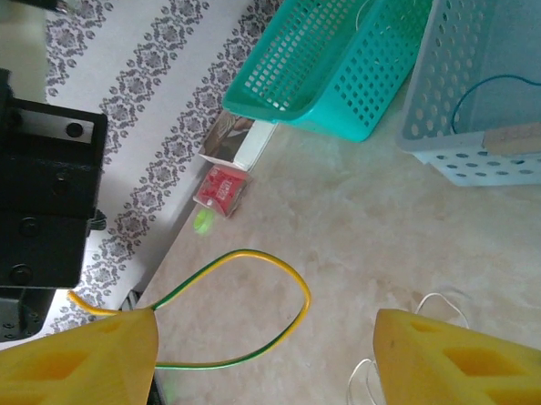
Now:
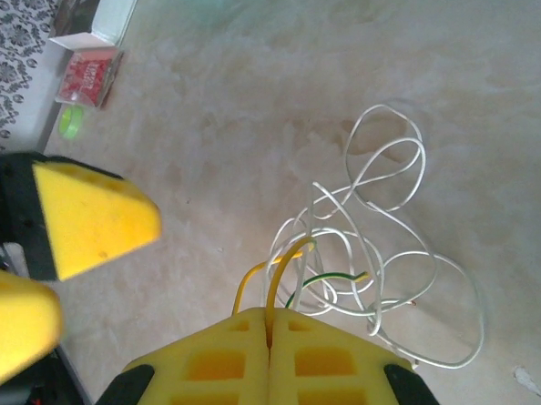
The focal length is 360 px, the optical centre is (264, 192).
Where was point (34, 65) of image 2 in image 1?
[183, 170]
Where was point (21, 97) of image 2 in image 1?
[169, 192]
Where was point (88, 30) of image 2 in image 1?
[231, 161]
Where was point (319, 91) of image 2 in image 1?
[399, 262]
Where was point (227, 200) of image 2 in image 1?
[318, 326]
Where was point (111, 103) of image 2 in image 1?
[237, 216]
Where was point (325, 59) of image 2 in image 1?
[406, 239]
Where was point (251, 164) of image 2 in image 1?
[341, 303]
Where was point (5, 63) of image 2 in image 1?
[165, 168]
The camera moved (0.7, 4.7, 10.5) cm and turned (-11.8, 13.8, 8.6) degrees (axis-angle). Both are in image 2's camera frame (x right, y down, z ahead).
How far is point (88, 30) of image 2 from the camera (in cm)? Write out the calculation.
Same point in image 1: (231, 161)
Lens distortion: small
With the camera's turn undone = (231, 161) rotated by (11.8, -13.8, -8.6) degrees = (126, 93)
Parallax in y = 93 − 30 = 63 px
Pixels from centre = 93 − 192 = -99 px
Depth = (focal length × move down − pixels from centre × move ahead) / parallax = (360 × 4.7 − (-99) × 10.5) / 63 = (1692 − (-1039.5)) / 63 = 2731.5 / 63 = 43.4 cm
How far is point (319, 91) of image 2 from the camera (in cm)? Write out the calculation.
Same point in image 1: (399, 262)
Lens distortion: small
With the camera's turn undone = (399, 262) rotated by (11.8, -13.8, -8.6) degrees = (308, 172)
Parallax in y = 172 − 91 = 81 px
Pixels from centre = 172 − 192 = -20 px
Depth = (focal length × move down − pixels from centre × move ahead) / parallax = (360 × 4.7 − (-20) × 10.5) / 81 = (1692 − (-210)) / 81 = 1902 / 81 = 23.5 cm
